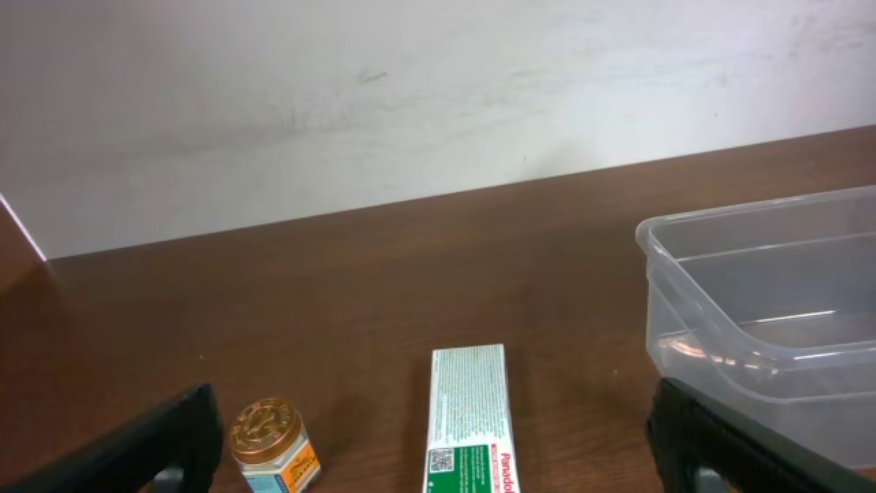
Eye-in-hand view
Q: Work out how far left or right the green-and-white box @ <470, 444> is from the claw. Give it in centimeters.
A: Right 1.8 cm.
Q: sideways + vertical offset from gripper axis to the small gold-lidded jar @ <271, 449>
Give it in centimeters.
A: Left 9.0 cm, down 13.0 cm.
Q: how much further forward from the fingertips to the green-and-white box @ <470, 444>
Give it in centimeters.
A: ~10.3 cm.
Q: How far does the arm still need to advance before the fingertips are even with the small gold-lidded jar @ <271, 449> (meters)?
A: ~0.095 m.
